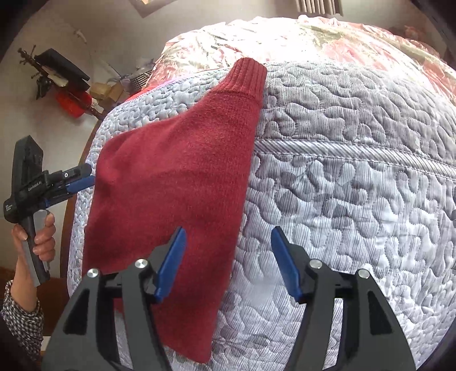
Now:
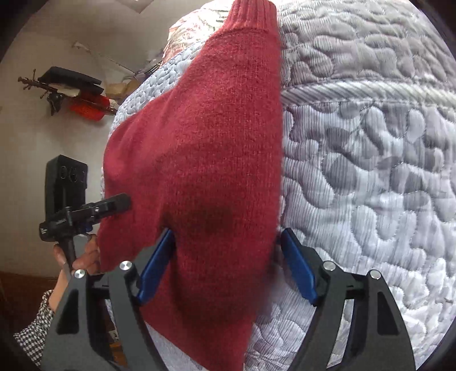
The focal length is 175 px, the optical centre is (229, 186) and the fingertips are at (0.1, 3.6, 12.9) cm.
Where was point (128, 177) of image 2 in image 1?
[125, 185]
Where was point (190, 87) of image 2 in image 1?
[192, 128]
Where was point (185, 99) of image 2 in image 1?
[187, 136]
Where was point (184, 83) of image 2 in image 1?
[187, 122]
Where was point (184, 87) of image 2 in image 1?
[187, 126]
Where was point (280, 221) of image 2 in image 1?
[242, 231]
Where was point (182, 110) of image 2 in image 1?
[184, 144]
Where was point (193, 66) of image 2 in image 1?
[196, 111]
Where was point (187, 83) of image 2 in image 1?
[190, 123]
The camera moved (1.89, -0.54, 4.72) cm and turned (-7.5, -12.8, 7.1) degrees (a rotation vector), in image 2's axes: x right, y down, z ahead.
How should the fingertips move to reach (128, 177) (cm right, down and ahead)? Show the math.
Match in image 1: (125, 185)
Lens distortion: too large to triangulate
Estimated depth ≈ 17.1 cm
Right of the camera ≈ -11.1 cm
Down from the camera ≈ -1.0 cm
Offset = (right, down, depth) - fingertips = (-11.1, -1.0, 17.1) - (0.1, 3.6, 12.9) = (-11.2, -4.6, 4.2) cm
Is that point where the fingertips would close? no
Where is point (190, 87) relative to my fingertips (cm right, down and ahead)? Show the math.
Match in image 1: (192, 128)
Lens distortion: large, but it mostly cancels out here
Corrected for the turn = (192, 128) rotated by (7.5, 12.8, -7.1) degrees = (222, 106)
Shift in x = 222 - 190 = 32 px
Pixels from centre = 222 - 229 = -7 px
Depth = (focal length × move right - pixels from centre × move ahead) / shift = (175 × 1.89 - (-7) × 4.72) / 32 = (330.75 - (-33.04)) / 32 = 363.79 / 32 = 11.4 cm
Right of the camera ≈ -2.9 cm
Down from the camera ≈ -7.4 cm
Offset = (right, down, depth) - fingertips = (-2.9, -7.4, 11.4) - (0.1, 3.6, 12.9) = (-3.0, -11.0, -1.5) cm
Is that point where the fingertips would close? no
